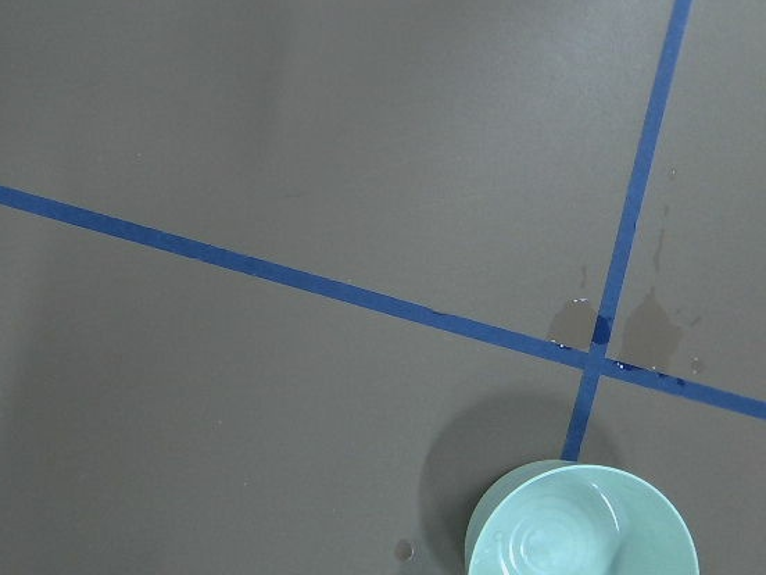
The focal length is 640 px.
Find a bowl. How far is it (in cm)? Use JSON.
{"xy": [554, 518], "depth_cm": 36.0}
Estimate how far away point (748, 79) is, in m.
0.375
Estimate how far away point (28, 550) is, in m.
0.354
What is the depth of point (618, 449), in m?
0.368
